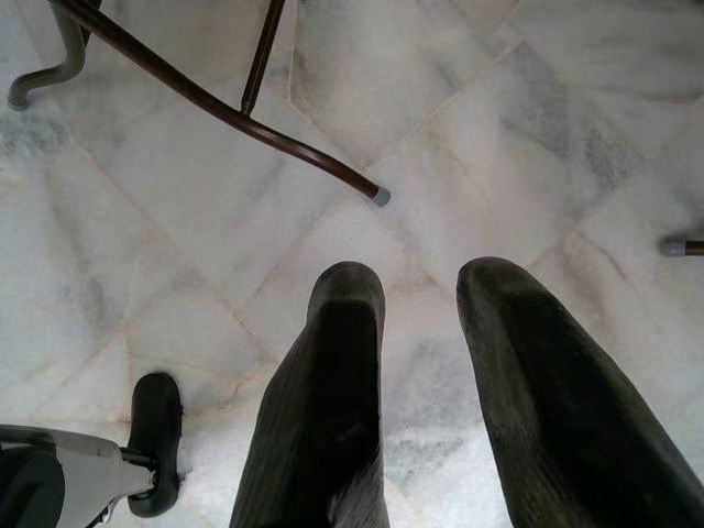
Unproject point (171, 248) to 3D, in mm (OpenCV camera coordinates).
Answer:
(-278, -19, 680)

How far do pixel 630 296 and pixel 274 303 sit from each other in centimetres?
52.5

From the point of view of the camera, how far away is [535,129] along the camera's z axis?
67.9cm

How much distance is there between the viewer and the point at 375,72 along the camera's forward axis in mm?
701

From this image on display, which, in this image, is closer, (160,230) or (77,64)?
(77,64)

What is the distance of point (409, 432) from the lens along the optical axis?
0.63m

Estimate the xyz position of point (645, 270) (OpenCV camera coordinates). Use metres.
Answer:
(0.432, 0.014, 0.646)

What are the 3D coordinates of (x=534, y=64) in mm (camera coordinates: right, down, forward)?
(287, -310, 692)

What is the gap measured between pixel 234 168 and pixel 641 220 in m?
0.62

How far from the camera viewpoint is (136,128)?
2.314 ft

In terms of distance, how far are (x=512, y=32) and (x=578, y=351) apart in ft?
2.53

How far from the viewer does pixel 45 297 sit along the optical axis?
68.2cm

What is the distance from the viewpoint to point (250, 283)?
26.24 inches

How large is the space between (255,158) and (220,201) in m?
0.09

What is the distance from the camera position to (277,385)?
0.07m

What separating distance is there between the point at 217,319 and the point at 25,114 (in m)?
0.47

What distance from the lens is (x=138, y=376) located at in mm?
657

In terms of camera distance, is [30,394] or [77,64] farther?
[30,394]

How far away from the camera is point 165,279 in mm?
674

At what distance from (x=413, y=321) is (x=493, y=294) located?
57.9 cm
